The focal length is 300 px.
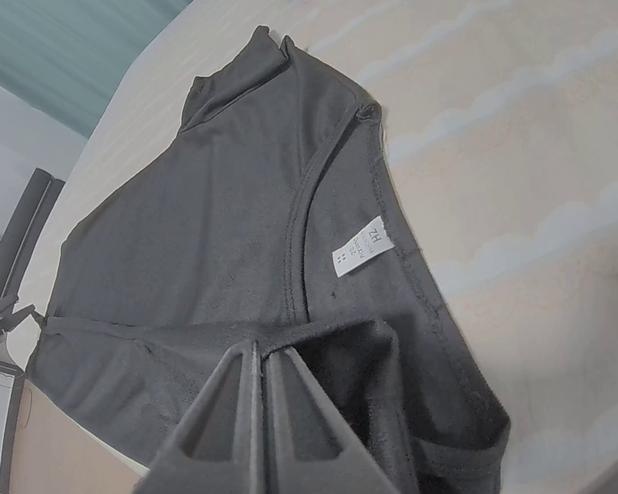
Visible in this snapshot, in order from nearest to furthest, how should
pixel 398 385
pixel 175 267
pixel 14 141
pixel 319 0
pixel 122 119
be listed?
pixel 398 385, pixel 175 267, pixel 319 0, pixel 122 119, pixel 14 141

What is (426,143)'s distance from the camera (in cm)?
15.4

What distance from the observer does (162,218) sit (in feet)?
0.901

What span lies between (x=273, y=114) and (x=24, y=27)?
2368 mm

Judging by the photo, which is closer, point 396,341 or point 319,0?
point 396,341

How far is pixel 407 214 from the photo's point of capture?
149 mm

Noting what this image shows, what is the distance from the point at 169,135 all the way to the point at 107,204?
15.8cm

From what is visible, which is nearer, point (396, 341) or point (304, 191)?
point (396, 341)

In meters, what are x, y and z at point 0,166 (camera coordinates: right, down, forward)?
(-2.334, -0.516, 1.445)

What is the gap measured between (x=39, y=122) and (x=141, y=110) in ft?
7.329

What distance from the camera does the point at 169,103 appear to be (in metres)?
0.425

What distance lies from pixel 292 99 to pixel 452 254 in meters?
0.170

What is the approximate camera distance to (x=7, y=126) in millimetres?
1418

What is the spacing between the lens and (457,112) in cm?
14.8

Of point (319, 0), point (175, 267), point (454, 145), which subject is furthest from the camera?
point (319, 0)

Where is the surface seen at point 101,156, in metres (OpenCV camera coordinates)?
(-0.518, -0.213, 0.602)

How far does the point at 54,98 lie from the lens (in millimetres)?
1626

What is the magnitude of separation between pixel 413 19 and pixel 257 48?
6.47 inches

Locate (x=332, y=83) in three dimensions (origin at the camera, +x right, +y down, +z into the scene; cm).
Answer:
(2.1, -11.9, 19.8)

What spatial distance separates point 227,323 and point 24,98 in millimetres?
2887

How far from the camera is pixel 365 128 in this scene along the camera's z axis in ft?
0.573

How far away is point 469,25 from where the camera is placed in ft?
0.513

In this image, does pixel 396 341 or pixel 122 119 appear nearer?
pixel 396 341
